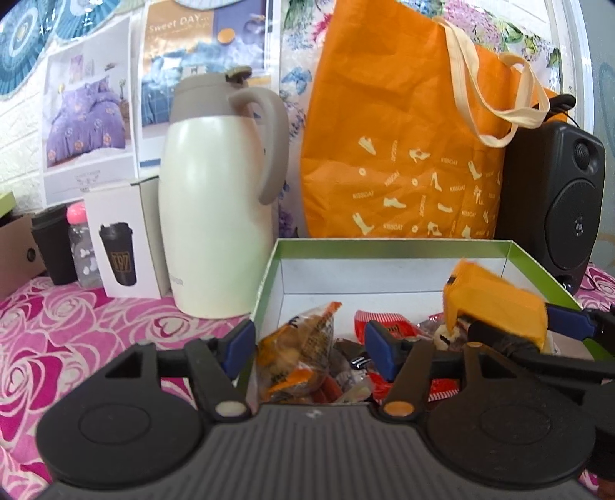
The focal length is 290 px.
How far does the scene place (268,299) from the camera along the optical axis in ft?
0.778

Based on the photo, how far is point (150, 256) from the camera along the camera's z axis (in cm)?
29.8

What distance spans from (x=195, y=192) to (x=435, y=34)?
1.018ft

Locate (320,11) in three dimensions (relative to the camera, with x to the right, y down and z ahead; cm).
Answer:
(0.5, -31.4, 26.9)

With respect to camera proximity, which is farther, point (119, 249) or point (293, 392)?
point (119, 249)

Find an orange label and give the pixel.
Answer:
(296, 357)

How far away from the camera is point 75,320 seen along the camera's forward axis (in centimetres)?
24.5

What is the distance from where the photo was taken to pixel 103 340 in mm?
227

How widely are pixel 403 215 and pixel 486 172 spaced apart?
0.454 feet

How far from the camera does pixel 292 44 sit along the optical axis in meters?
0.290

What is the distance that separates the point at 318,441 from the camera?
0.048m

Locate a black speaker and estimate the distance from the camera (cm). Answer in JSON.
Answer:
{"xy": [558, 200], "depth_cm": 23.2}

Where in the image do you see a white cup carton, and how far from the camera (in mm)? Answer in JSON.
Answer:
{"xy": [119, 245], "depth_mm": 289}

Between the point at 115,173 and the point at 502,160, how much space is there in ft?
1.844

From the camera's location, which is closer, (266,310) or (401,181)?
(266,310)

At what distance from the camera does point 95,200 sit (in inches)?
10.49

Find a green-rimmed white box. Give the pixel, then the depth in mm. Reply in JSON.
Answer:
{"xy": [385, 244], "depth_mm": 293}

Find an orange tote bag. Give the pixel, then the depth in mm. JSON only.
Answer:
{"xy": [404, 154], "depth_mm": 293}

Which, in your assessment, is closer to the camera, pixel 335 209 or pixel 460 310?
pixel 460 310

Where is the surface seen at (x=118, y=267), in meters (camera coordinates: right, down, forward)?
(-0.252, 0.015, 0.299)

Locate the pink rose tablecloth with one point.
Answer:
(77, 347)

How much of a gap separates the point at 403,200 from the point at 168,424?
30.4cm

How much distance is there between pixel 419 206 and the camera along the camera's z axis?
0.311 m
